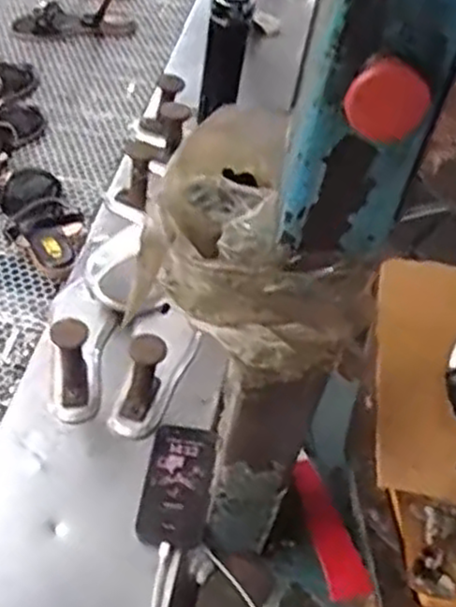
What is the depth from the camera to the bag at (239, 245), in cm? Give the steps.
Opposite edges: (257, 109), (257, 380)
True span across the view ~ 20.8 cm
Span in the image = 380 - 109 = 271 px
Focal length ~ 750 px
Distance from the camera = focal length * true span / span in the image = 750 * 20.8 / 271 = 57.6 cm
